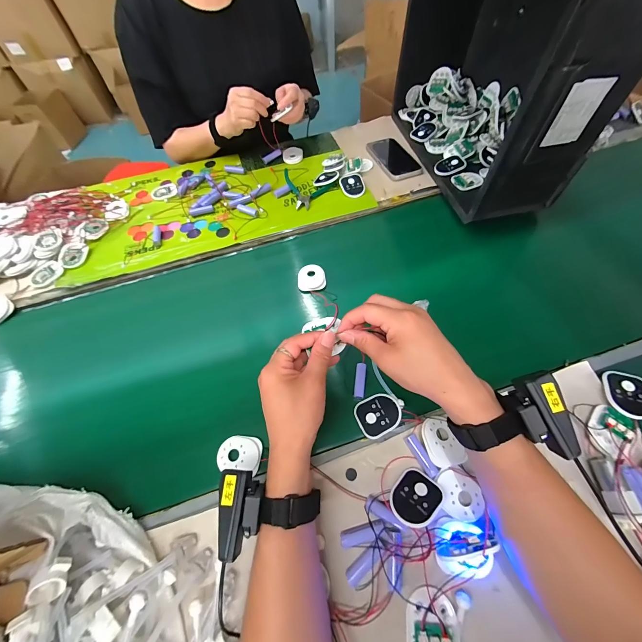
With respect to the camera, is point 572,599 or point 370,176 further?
point 370,176

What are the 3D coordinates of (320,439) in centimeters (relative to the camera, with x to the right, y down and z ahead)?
(0.0, 15.3, 37.1)

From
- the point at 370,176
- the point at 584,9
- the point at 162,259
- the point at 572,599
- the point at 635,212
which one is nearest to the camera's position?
the point at 572,599

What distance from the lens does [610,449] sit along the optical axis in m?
0.333

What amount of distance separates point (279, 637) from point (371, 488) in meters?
0.154

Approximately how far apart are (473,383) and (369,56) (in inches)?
85.65

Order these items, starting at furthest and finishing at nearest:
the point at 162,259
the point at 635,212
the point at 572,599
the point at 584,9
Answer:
the point at 635,212 → the point at 162,259 → the point at 584,9 → the point at 572,599

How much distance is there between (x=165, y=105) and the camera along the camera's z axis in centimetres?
70.2

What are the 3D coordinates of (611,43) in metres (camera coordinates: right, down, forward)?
(0.357, -0.340, 0.348)

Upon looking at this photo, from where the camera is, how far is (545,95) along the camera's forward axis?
36.5 centimetres

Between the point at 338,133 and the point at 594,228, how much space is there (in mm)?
887

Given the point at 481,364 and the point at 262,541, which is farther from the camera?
the point at 481,364

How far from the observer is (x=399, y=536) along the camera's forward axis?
0.311 m

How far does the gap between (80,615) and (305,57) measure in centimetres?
114.4

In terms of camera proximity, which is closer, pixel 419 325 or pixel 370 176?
pixel 419 325

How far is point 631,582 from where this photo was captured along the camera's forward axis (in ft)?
0.733

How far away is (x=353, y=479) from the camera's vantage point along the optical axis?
34.6 cm

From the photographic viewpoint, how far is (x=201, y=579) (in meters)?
0.306

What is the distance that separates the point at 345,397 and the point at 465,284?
549 millimetres

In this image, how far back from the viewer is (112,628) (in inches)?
10.05

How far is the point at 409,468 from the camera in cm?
34.5

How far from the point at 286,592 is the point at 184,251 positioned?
21.56 inches

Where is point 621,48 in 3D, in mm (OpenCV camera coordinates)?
(376, -341, 355)
